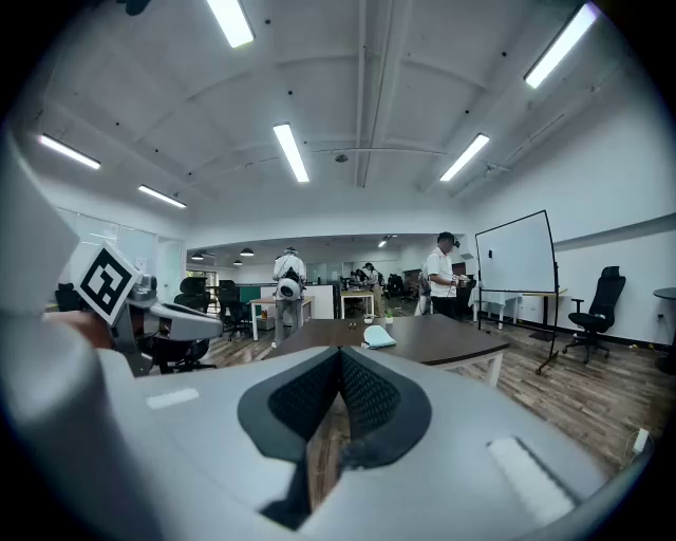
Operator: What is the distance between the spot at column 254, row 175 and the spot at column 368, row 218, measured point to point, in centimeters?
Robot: 291.3cm
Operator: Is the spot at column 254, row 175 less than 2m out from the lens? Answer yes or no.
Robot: no
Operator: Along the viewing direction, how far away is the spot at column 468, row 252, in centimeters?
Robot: 330.4cm
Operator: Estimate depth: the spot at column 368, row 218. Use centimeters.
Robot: 360.2cm
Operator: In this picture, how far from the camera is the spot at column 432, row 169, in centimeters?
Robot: 284.3cm
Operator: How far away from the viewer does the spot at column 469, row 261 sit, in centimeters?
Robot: 342.8cm
